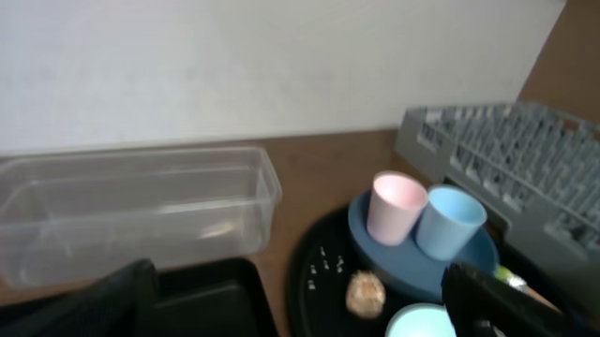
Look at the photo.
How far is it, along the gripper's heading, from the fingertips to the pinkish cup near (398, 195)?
0.314 m

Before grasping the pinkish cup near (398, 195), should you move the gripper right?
yep

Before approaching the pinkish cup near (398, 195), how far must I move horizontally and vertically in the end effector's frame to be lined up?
right 0.142 m, then down 0.160 m

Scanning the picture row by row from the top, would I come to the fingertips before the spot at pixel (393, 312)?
yep

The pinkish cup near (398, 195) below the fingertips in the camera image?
nope

